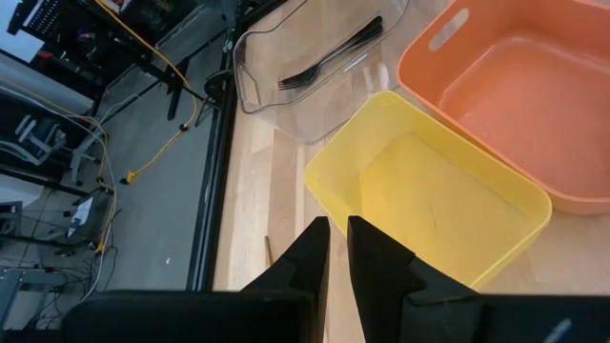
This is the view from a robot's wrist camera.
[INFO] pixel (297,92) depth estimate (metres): 0.5
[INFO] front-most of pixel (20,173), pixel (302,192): pixel (302,192)
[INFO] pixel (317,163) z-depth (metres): 0.3
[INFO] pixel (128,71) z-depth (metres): 4.2
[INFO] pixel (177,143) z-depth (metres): 2.6
